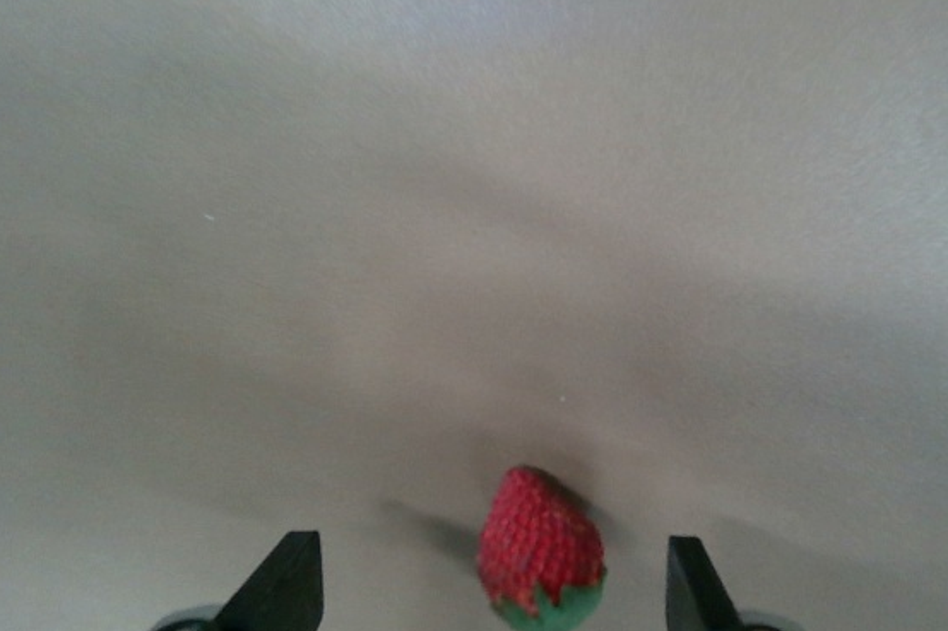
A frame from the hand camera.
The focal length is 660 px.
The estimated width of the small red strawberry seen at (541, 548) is 3.3 centimetres.
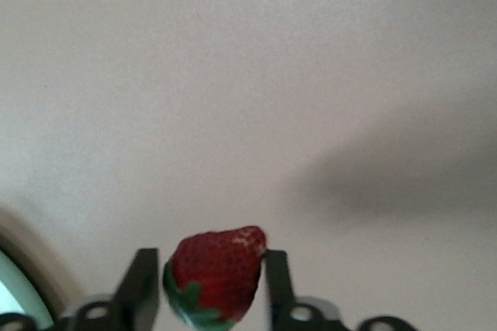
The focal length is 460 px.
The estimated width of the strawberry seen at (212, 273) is 2.9 centimetres.
